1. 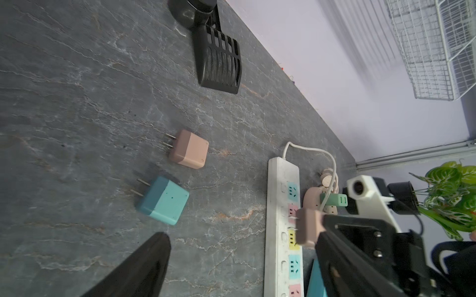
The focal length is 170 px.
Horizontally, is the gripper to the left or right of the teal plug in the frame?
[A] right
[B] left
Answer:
A
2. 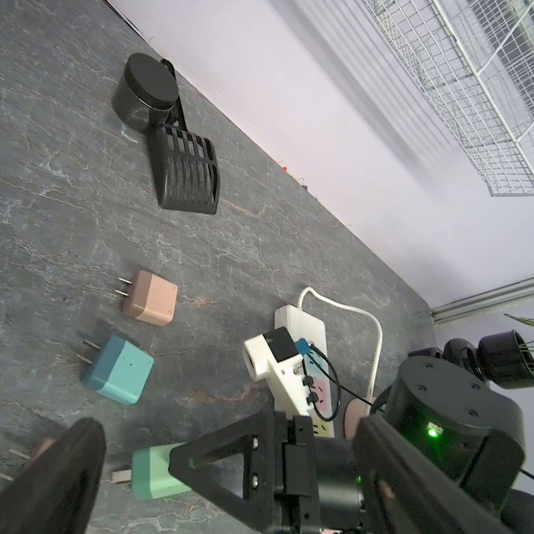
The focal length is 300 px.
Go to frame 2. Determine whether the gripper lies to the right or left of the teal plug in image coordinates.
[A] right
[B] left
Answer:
A
